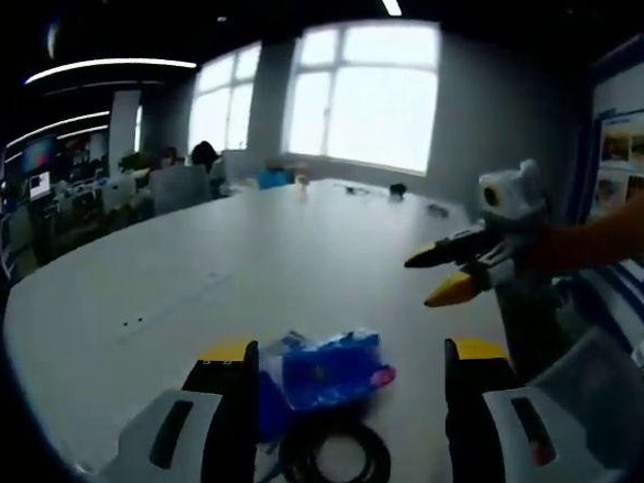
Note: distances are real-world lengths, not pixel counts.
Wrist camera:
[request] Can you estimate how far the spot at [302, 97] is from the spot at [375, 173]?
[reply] 1.30 m
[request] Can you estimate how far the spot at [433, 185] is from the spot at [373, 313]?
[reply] 1.99 m
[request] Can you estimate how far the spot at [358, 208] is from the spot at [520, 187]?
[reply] 0.92 m
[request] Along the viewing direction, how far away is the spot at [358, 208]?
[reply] 1.09 m
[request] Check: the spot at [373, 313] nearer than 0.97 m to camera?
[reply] yep
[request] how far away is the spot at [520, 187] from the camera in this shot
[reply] 0.18 m
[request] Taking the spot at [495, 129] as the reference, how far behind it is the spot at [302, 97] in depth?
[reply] 0.87 m
